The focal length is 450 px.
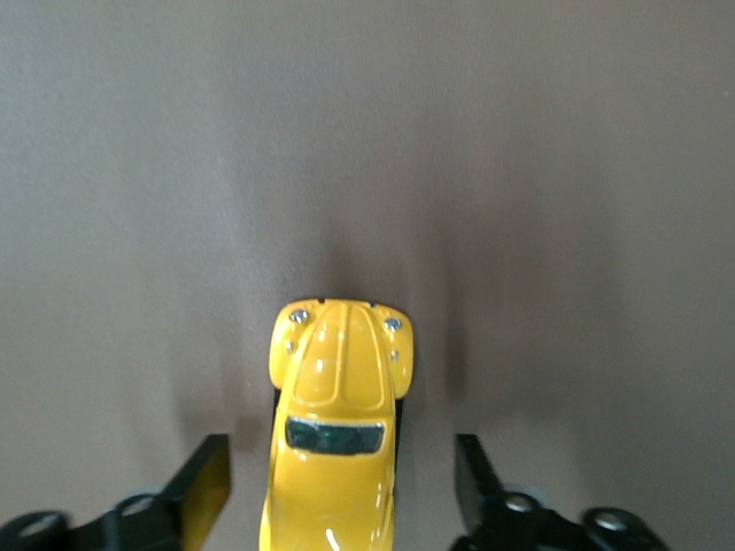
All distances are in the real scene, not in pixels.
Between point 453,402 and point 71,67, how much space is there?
17.1cm

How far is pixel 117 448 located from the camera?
156 mm

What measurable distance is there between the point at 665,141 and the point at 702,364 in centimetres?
8.1

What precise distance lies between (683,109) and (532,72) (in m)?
0.05

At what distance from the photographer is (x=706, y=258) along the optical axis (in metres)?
0.16

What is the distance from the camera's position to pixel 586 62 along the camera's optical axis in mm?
150

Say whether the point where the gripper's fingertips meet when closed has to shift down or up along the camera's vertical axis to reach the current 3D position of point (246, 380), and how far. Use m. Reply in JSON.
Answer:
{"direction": "up", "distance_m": 0.027}

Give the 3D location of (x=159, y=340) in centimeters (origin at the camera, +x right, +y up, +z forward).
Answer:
(-7.3, -2.1, 15.3)

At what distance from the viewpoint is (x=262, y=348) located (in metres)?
0.15

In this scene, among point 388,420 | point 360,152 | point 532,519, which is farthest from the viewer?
point 360,152

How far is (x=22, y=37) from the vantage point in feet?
0.47

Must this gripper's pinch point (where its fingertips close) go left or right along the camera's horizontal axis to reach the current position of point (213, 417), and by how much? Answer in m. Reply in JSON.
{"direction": "left", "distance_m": 0.045}

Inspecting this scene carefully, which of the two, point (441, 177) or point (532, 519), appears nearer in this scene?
point (532, 519)

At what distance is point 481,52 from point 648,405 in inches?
5.45

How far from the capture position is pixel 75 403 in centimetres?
15.4

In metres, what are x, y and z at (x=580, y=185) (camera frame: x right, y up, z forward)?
(0.072, 0.033, 0.153)

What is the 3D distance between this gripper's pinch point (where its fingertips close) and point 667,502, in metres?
0.12

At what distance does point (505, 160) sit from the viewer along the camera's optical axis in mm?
152

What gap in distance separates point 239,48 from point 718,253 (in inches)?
7.08

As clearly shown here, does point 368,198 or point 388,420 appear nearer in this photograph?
point 388,420

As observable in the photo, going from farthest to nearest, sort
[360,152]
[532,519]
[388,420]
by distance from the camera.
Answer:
[360,152], [388,420], [532,519]

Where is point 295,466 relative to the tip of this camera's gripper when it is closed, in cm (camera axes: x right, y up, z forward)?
(-1.1, 1.0, -3.9)

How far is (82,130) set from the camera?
146 mm

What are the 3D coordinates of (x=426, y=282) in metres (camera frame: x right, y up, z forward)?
(0.019, -0.001, 0.155)

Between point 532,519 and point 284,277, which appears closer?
point 532,519

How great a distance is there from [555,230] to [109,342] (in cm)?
15.9

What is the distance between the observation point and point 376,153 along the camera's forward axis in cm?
15.0
